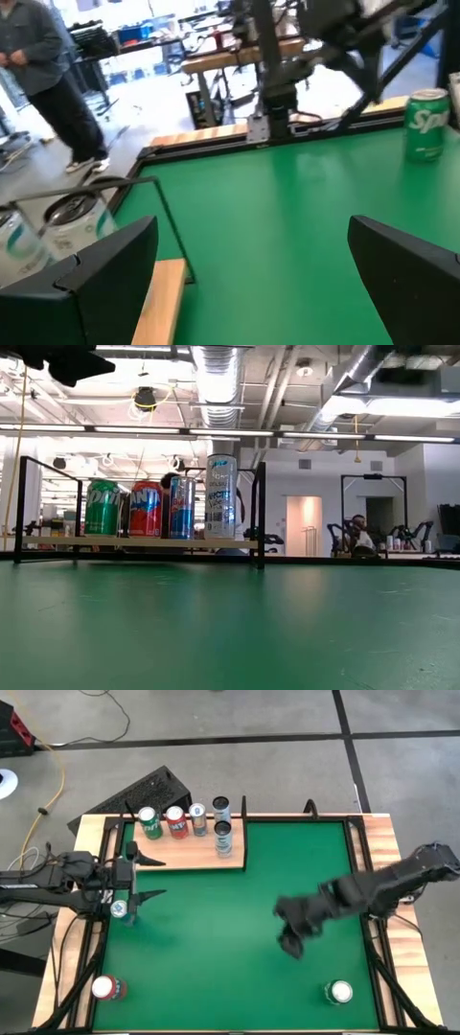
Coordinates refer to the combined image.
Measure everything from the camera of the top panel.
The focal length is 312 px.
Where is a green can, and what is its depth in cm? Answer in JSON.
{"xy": [425, 123], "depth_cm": 54.5}
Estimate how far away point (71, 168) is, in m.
3.241
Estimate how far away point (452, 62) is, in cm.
63.9
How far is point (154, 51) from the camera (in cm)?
475.5
